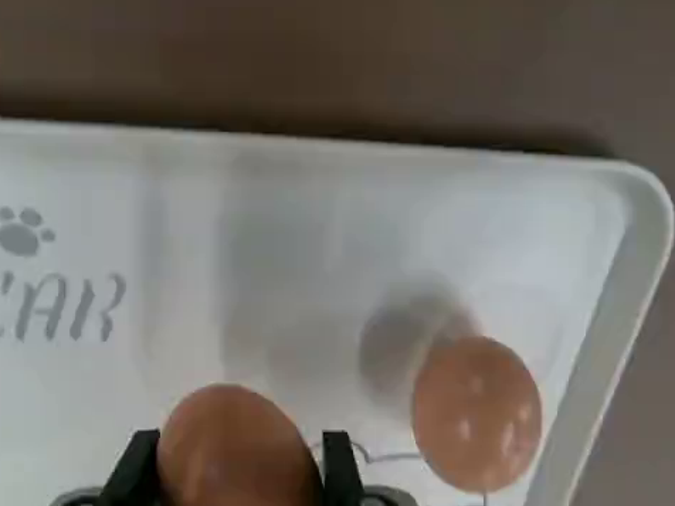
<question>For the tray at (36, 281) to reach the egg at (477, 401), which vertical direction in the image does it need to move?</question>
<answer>down</answer>
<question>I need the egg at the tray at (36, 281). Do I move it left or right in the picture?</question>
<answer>left</answer>
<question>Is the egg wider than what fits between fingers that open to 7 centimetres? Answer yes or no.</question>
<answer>no</answer>
